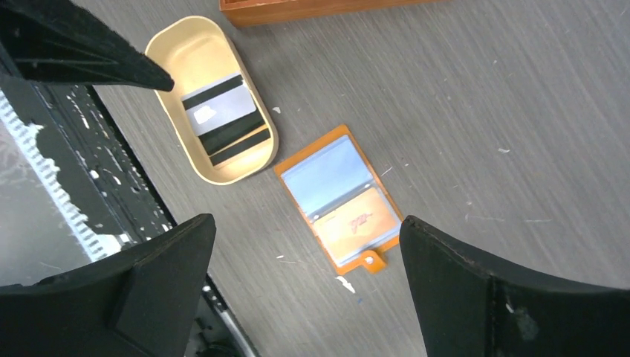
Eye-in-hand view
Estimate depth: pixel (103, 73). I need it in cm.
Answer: 19.4 centimeters.
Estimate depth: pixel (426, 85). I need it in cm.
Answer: 37.5 centimeters.
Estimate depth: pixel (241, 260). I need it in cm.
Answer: 41.7 centimeters.
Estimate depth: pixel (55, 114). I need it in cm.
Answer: 42.5 centimeters.
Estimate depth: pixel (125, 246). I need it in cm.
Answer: 42.9 centimeters.
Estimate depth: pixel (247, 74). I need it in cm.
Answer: 37.1 centimeters.
